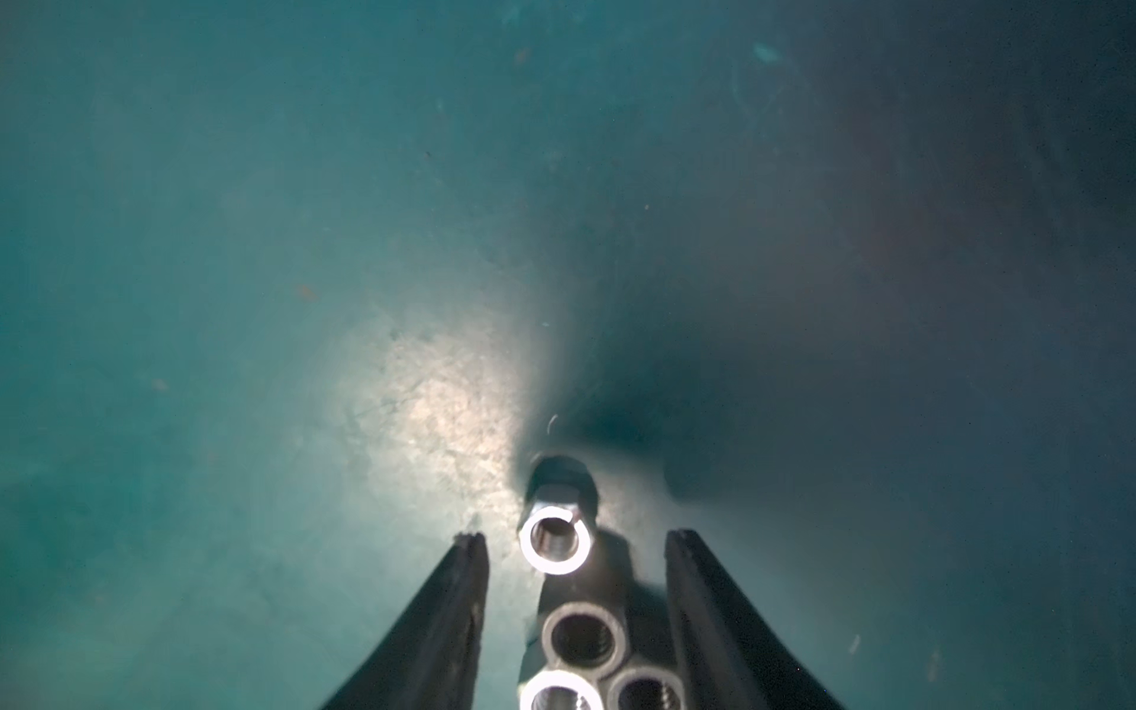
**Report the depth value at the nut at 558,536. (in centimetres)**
11.0

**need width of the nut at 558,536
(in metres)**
0.019

